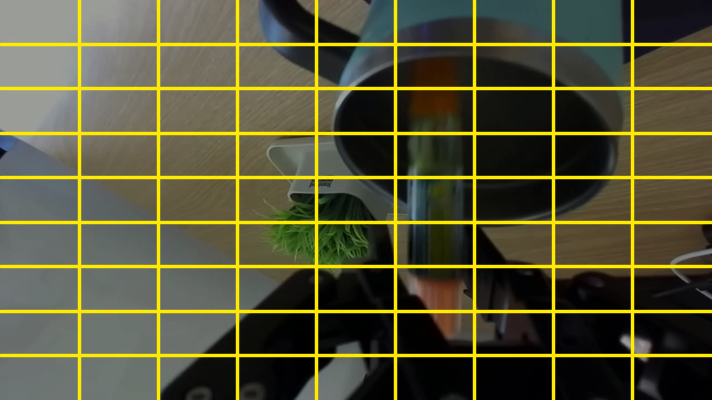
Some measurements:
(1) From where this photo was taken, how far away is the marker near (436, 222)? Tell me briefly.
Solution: The depth of the marker near (436, 222) is 5.2 inches.
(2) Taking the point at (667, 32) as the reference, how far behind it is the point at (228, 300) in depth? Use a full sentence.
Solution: Along the optical axis, the point at (228, 300) is offset behind the point at (667, 32) by 27.0 inches.
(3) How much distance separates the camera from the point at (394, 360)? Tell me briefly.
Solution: The point at (394, 360) is at a depth of 3.4 inches.
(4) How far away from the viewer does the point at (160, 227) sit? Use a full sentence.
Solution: From the lens, the point at (160, 227) is about 33.5 inches away.
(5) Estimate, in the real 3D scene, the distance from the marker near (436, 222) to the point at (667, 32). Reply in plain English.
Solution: Straight-line distance, the marker near (436, 222) to the point at (667, 32): 6.5 inches.
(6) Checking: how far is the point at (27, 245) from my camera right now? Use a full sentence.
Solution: The distance between the lens and the point at (27, 245) is 29.3 inches.
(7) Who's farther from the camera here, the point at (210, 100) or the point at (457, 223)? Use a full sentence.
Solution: Of the pair the point at (210, 100) and the point at (457, 223), the one farther out is the point at (210, 100).
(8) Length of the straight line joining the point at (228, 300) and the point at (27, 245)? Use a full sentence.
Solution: The point at (228, 300) and the point at (27, 245) sit about 14.8 inches from each other.
